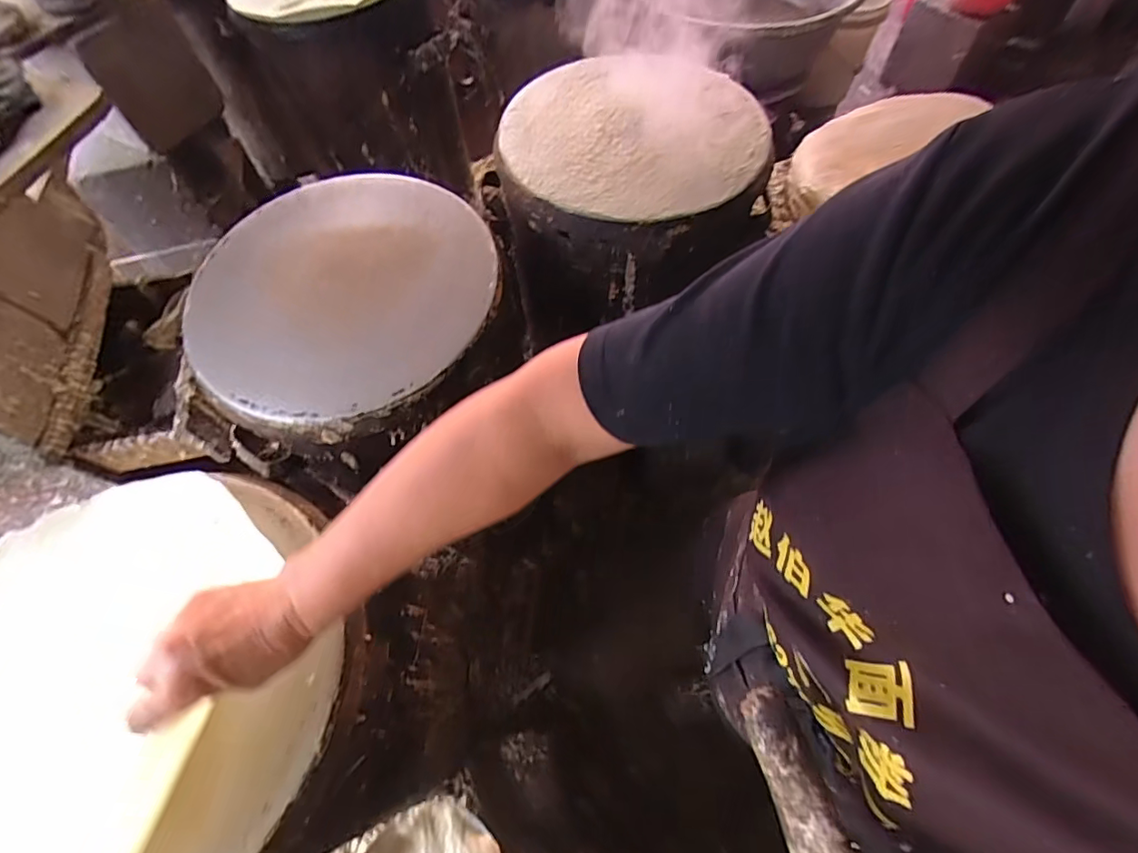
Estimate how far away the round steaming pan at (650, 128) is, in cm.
74.4
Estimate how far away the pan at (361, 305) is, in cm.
66.1
